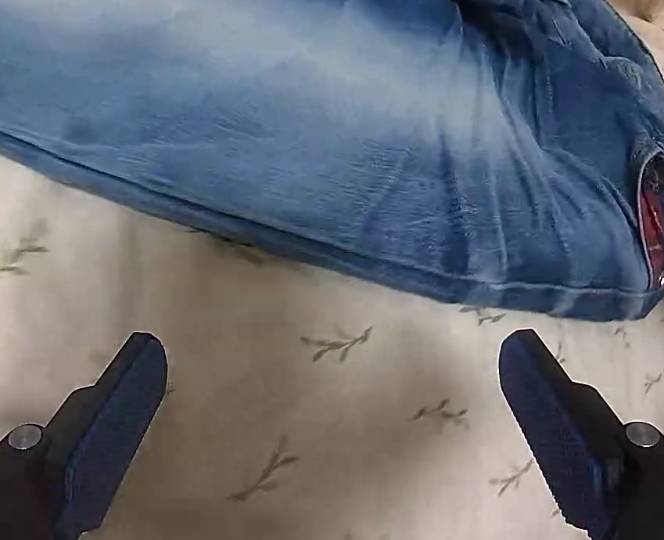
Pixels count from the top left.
What's the distance from my viewpoint to the cream leaf-print sheet at pixel <28, 296>?
16.3 centimeters

i need the depth for point <546, 106>
30.8 centimeters

How big is the depth gap between point <454, 124> and point <342, 306>?
5.3 centimeters

What's the spatial distance between point <371, 385> and point <546, 106>?
23.3 centimeters

Farther one, point <371, 385> or point <132, 399>?
point <371, 385>

For this image, determine the depth of point <269, 248>.
21.0 centimeters

